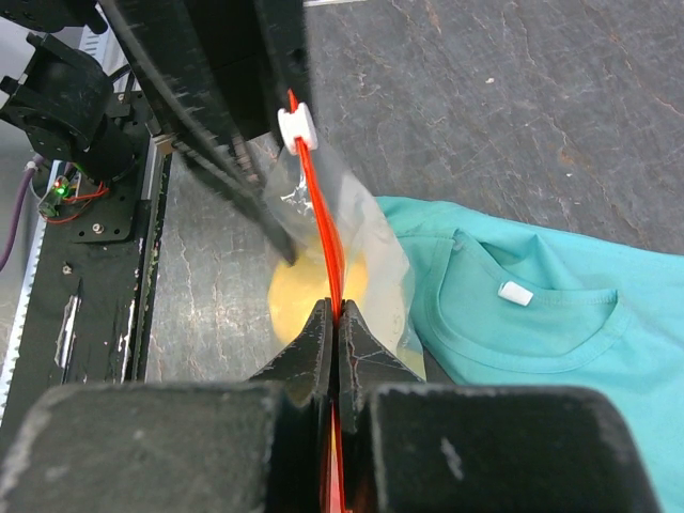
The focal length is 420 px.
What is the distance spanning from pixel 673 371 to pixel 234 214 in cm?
42.3

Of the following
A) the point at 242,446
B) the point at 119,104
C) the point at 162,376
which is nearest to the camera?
the point at 242,446

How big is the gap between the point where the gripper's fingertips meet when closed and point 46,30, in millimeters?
238

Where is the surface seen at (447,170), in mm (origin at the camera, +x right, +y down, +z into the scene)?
(113, -94, 447)

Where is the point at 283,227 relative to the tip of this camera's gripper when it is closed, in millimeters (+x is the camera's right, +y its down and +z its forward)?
(-23, -30, 32)

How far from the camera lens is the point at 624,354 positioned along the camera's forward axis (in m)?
0.342

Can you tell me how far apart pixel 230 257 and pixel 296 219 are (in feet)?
0.907

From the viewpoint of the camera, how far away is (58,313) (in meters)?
0.425

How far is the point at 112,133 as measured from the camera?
16.94 inches

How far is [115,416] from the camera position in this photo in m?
0.033

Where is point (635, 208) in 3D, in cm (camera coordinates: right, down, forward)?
(29.5, -4.9, 41.5)

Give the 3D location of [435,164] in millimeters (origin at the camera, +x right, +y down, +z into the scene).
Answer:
(101, -101, 451)

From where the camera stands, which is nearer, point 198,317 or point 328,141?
point 198,317

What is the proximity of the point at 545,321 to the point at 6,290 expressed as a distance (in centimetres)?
54.3

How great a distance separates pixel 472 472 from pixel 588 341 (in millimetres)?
383

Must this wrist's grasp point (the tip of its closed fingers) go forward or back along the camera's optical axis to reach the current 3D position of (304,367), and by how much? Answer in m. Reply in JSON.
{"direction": "back", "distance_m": 0.063}

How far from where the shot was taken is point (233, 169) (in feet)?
0.561

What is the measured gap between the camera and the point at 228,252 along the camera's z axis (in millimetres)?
436

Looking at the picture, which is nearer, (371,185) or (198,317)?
(198,317)

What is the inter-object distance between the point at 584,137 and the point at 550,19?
0.172m

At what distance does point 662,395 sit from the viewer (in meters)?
0.327

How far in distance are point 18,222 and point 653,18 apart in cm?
77.5

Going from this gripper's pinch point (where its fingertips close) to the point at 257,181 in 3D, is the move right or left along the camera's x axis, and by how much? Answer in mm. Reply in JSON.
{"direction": "left", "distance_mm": 34}

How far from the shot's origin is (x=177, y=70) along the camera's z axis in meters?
0.149

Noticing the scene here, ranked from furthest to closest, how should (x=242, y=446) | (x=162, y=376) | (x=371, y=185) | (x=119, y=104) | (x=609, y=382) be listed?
1. (x=119, y=104)
2. (x=371, y=185)
3. (x=162, y=376)
4. (x=609, y=382)
5. (x=242, y=446)

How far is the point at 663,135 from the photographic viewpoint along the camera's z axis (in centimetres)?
44.0

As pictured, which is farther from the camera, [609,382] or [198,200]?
[198,200]
